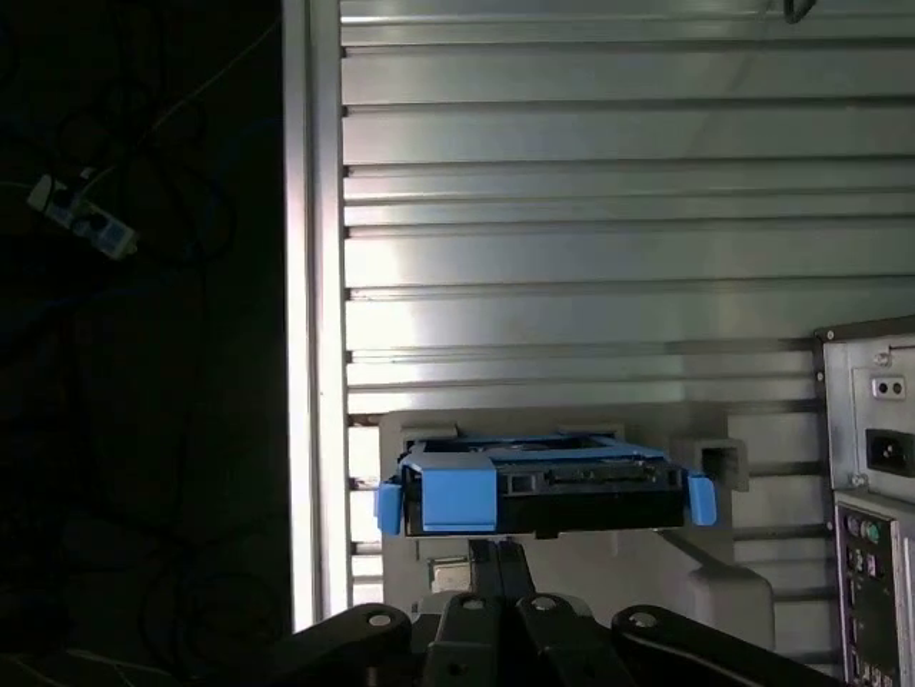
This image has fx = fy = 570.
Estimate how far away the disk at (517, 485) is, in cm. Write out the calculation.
Actual span: about 11.0 cm
Edge pixels: (381, 485), (692, 485)
Span in pixels = 692 - 381 = 311 px
Distance from the camera = focal length * actual span / span in pixels = 570 * 11.0 / 311 = 20.2 cm
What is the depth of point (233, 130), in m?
1.192
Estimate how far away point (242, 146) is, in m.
1.192
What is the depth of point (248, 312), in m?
1.174
